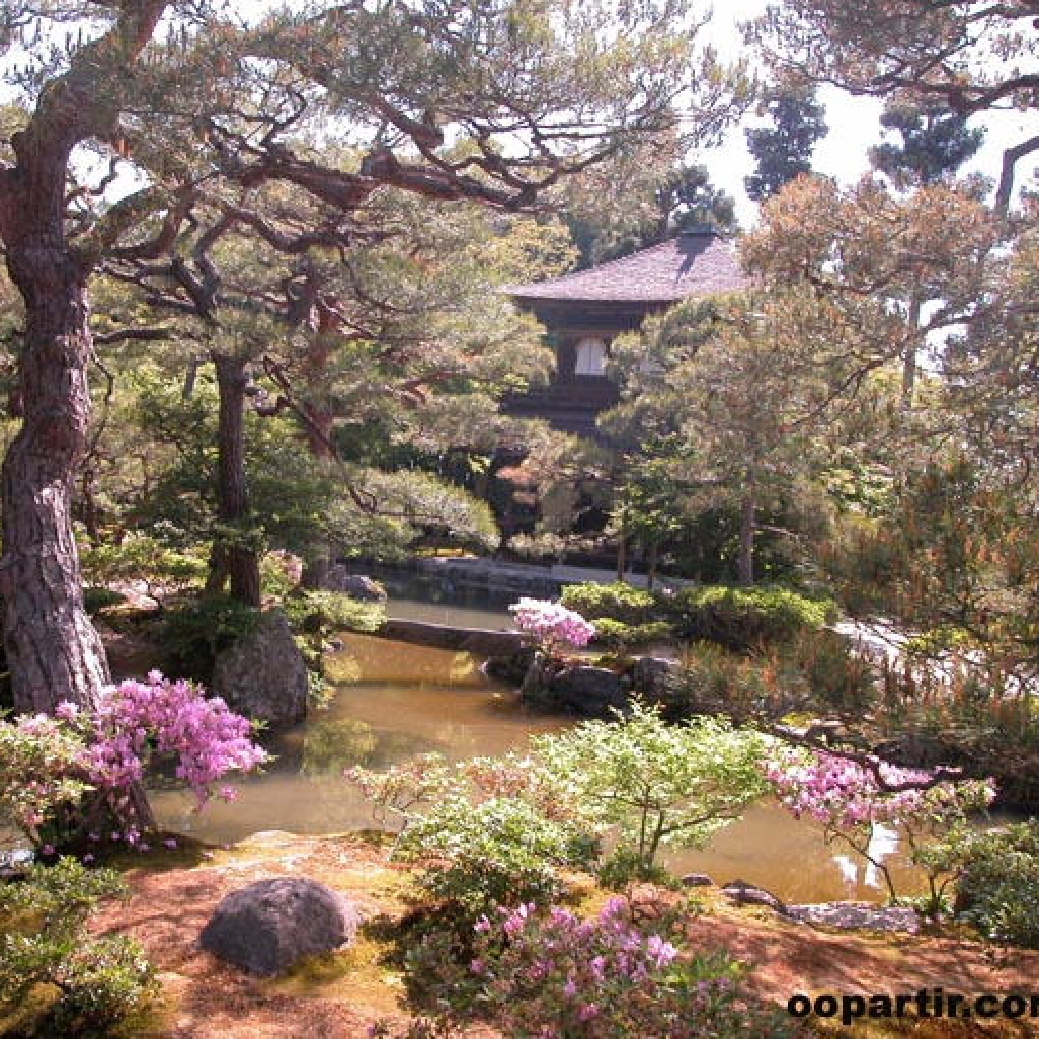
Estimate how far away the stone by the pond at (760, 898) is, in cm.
436.7
